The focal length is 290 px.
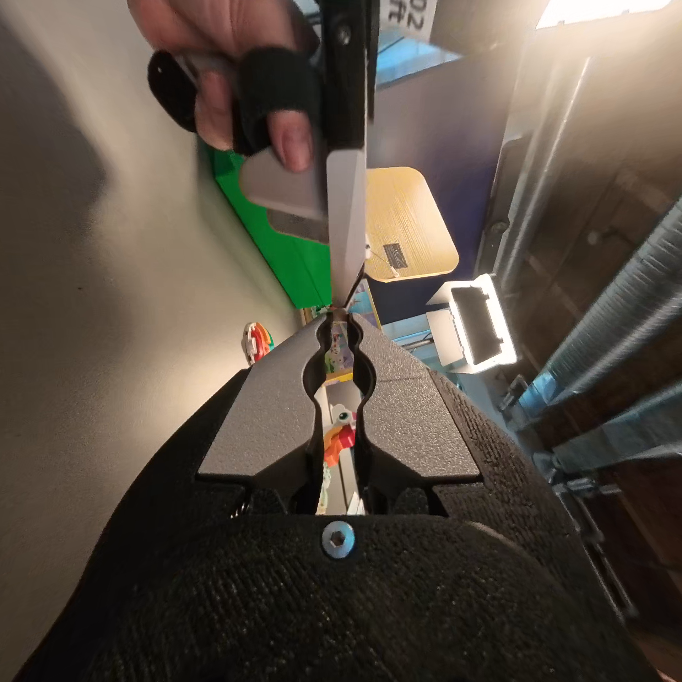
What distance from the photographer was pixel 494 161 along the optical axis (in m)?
1.573

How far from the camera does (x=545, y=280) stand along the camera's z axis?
3.388 metres

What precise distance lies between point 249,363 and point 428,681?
0.796 feet

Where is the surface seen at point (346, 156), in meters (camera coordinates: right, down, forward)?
(0.002, -0.074, 0.114)

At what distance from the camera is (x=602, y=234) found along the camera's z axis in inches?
104.64

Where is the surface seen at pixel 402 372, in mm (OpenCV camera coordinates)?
(20, 10, 95)

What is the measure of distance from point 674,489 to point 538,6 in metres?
4.441

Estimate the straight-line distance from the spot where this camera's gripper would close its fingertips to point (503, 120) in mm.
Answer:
1844

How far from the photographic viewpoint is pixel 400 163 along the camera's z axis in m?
1.515

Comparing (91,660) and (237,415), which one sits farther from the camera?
(237,415)

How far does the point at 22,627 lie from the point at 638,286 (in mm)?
2774

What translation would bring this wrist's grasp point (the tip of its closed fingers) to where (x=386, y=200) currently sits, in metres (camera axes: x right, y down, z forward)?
(0.116, -0.340, 0.567)

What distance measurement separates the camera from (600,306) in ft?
7.366

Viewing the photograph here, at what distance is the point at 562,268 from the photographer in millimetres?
3153

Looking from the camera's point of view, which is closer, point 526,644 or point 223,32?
point 526,644

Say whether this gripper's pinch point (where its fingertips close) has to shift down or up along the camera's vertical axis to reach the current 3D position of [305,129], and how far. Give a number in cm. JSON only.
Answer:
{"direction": "up", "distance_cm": 7.4}

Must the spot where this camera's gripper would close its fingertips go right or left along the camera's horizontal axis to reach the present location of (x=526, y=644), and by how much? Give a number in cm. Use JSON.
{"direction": "right", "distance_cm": 2.6}

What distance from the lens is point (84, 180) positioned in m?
0.134

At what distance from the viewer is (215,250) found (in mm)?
256

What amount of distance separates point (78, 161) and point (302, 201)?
0.354ft

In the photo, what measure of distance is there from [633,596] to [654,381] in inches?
110.05

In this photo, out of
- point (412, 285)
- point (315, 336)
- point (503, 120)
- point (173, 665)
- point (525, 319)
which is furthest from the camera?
point (525, 319)

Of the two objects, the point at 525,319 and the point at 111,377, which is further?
the point at 525,319

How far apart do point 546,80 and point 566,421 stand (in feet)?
12.239

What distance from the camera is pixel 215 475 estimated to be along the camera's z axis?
0.065 meters

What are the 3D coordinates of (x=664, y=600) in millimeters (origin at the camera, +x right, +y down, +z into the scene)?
(3416, 2741, 3023)

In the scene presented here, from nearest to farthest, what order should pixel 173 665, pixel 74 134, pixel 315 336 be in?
pixel 173 665 < pixel 315 336 < pixel 74 134
